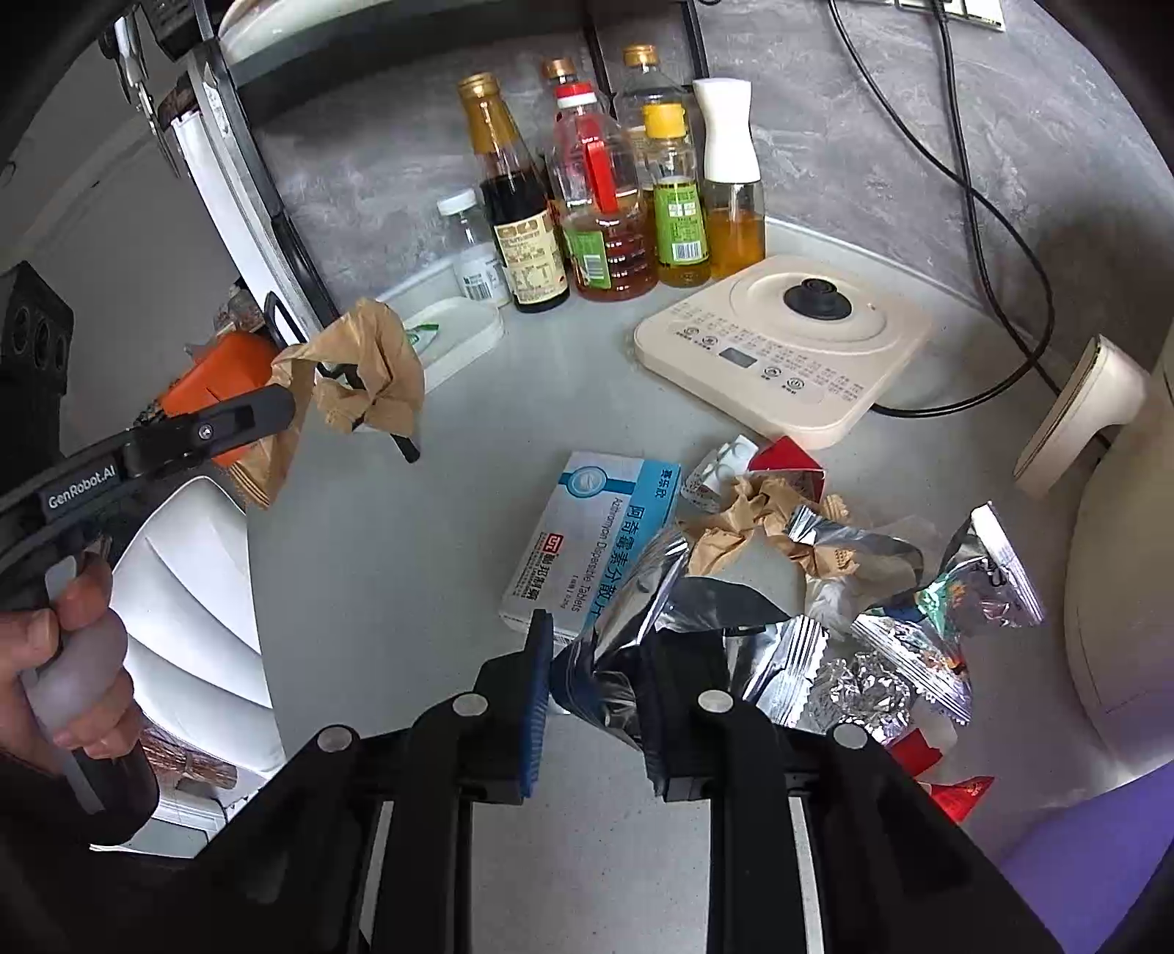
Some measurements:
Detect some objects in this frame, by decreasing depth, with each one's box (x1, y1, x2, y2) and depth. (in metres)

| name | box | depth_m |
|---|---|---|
| yellow capped bottle | [644, 103, 710, 288] | 0.371 |
| red capped plastic bottle | [550, 82, 657, 302] | 0.338 |
| yellow capped bottle | [459, 73, 569, 313] | 0.332 |

